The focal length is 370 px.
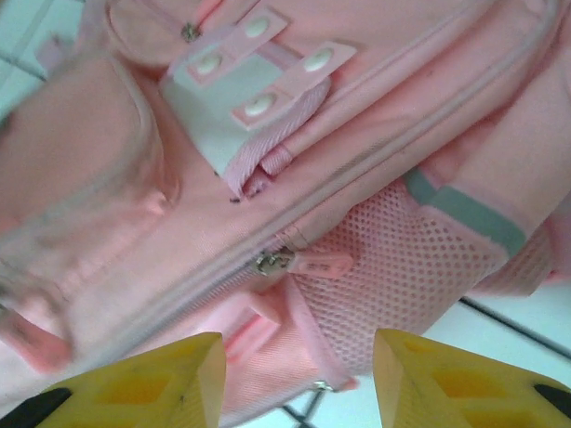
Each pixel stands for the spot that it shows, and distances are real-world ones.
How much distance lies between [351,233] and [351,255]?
0.034 feet

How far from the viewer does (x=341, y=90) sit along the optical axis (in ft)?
0.505

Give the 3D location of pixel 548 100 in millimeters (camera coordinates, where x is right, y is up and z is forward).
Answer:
(95, 41, 131)

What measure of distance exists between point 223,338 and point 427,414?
0.341ft

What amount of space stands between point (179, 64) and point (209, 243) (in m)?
0.128

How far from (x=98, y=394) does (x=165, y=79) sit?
19.9 cm

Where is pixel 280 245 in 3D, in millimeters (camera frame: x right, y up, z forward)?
(-2, -12, 142)

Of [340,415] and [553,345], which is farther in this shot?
[340,415]

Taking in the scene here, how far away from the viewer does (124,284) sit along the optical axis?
0.148m

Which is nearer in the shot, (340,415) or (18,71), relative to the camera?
(340,415)

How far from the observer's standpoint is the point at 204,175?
164 mm

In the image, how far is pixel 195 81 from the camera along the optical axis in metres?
0.201

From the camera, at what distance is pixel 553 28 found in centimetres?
13.6

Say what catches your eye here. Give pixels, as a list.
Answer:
- side mesh pocket (401, 257)

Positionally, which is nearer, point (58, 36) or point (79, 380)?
point (79, 380)

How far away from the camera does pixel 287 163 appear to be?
14.6 centimetres

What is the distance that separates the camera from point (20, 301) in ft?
0.465

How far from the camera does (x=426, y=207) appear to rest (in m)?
0.146
